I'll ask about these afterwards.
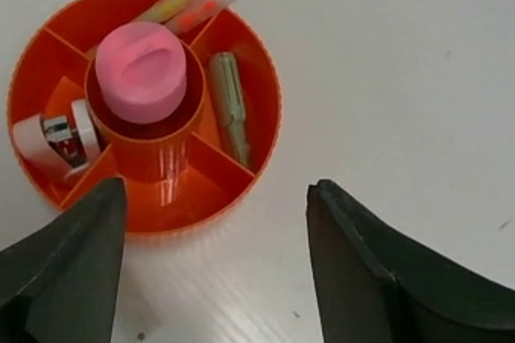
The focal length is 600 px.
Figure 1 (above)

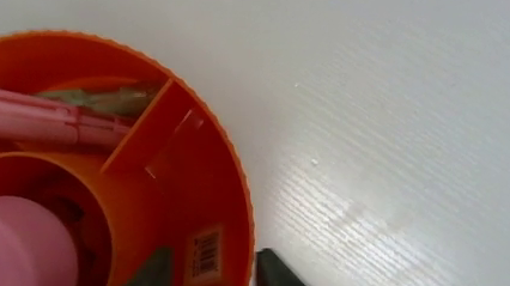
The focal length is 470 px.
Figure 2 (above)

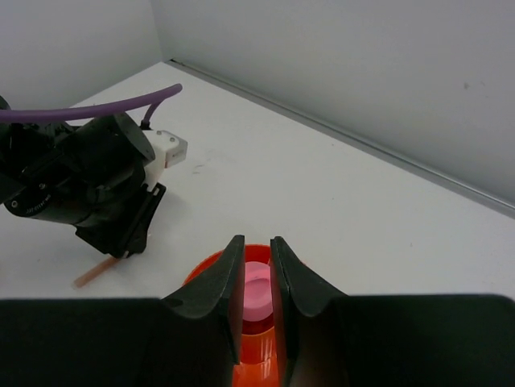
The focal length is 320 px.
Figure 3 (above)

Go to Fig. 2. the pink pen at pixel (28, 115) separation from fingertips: 0.098 metres.
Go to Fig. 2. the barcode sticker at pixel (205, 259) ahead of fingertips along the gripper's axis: 0.022 metres.
